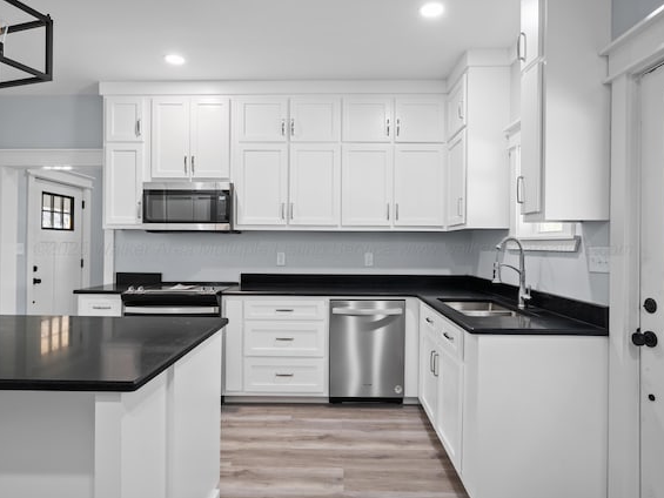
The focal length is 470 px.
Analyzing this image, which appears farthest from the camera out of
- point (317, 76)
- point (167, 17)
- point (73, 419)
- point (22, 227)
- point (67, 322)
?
point (22, 227)

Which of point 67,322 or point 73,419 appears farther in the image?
point 67,322

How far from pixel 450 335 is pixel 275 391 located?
1.62m

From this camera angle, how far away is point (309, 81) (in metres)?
3.75

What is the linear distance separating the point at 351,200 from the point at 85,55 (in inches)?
85.2

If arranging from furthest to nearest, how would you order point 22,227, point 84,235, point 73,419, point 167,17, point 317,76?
1. point 84,235
2. point 22,227
3. point 317,76
4. point 167,17
5. point 73,419

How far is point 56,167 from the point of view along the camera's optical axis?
4.14 meters

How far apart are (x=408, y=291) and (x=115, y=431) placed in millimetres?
2857

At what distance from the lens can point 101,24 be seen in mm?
2828

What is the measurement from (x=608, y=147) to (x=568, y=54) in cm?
44

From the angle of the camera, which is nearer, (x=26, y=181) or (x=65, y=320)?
(x=65, y=320)

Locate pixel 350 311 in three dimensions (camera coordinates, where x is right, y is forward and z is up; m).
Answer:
(0.14, 3.51, -0.47)

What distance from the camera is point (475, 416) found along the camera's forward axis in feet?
6.74

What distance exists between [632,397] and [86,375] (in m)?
2.01

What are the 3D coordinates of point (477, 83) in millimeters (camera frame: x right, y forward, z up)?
(1000, 3242, 1132)

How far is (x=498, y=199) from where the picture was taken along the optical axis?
330 centimetres

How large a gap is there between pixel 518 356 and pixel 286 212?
2232 millimetres

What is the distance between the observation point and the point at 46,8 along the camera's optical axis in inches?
105

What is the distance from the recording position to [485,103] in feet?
10.7

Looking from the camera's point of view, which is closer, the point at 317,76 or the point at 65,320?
the point at 65,320

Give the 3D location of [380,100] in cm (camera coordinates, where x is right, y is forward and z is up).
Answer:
(38, 376, 118)

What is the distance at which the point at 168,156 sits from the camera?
12.4 ft

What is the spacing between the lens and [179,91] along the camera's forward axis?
378 centimetres
